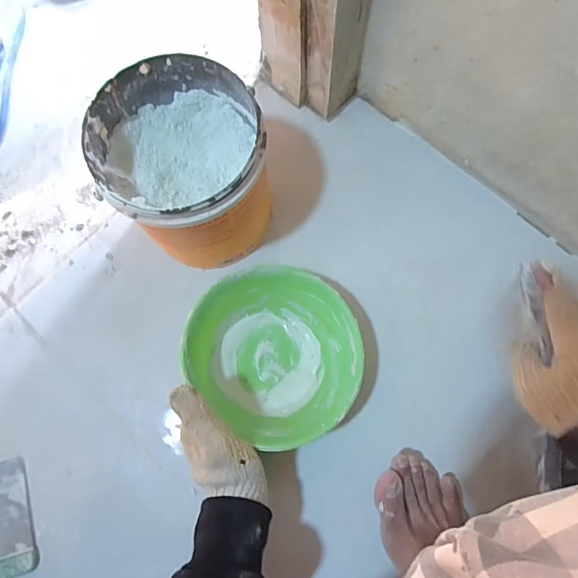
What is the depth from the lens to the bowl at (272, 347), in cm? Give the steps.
Opposite edges: (272, 266), (272, 452)
True span across the line of sight ≈ 18.5 cm
Apparent span = 452 − 266 = 186 px
Focal length ≈ 430 px
Distance = focal length × true span / apparent span = 430 × 18.5 / 186 = 42.8 cm
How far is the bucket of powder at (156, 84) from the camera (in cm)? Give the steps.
Opposite edges: (185, 53), (185, 265)
True span across the line of sight ≈ 21.4 cm
Apparent span = 265 − 53 = 212 px
Distance = focal length × true span / apparent span = 430 × 21.4 / 212 = 43.4 cm
